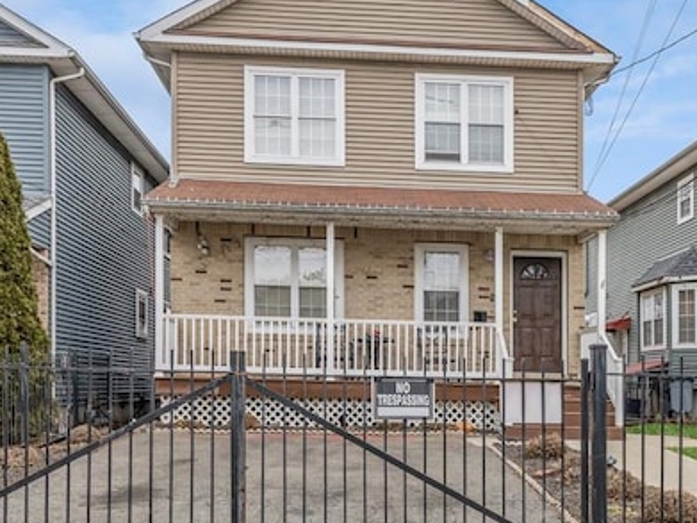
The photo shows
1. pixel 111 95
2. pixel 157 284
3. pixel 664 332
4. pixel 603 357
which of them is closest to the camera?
pixel 603 357

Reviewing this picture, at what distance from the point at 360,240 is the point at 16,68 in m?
7.29

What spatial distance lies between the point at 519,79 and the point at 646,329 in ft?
33.6

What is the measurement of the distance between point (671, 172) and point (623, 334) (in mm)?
5474

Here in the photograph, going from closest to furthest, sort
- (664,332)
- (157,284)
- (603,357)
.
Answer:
1. (603,357)
2. (157,284)
3. (664,332)

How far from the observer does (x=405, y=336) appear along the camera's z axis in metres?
13.7

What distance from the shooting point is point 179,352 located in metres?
13.7

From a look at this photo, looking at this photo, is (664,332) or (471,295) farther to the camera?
(664,332)

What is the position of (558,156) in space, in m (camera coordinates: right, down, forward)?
(4.15, -2.07, 14.94)

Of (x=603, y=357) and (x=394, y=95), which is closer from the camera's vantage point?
(x=603, y=357)

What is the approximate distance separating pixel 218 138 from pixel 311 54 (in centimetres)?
237

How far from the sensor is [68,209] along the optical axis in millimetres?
16145

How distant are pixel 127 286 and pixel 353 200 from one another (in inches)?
363

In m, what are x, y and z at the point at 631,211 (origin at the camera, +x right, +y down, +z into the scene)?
(9.57, -1.69, 25.40)

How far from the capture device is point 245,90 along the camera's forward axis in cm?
1481

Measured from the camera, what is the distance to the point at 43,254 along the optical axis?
14912 mm

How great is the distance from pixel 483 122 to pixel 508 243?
2417 mm

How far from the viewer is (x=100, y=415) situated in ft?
52.2

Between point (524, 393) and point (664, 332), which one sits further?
point (664, 332)

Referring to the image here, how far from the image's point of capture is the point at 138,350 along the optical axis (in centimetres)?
2139

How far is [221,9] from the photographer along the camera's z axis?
1486 cm

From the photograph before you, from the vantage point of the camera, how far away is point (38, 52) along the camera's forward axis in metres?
14.8

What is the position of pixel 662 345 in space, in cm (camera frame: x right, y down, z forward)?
(855, 228, 2041)
